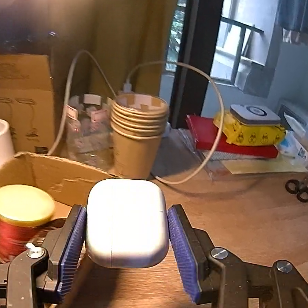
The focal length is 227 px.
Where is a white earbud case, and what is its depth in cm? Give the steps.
Position in the image: (127, 221)
Opposite edges: (86, 223), (167, 223)
Span in the image = 167 - 86 = 81 px
Physical span ≈ 4.1 cm
Distance from the camera = focal length × physical span / span in the image = 227 × 4.1 / 81 = 11.5 cm
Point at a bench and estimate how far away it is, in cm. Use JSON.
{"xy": [269, 230], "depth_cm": 25.4}
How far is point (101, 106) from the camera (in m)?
0.299
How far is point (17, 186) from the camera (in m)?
0.189
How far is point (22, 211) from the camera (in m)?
0.163
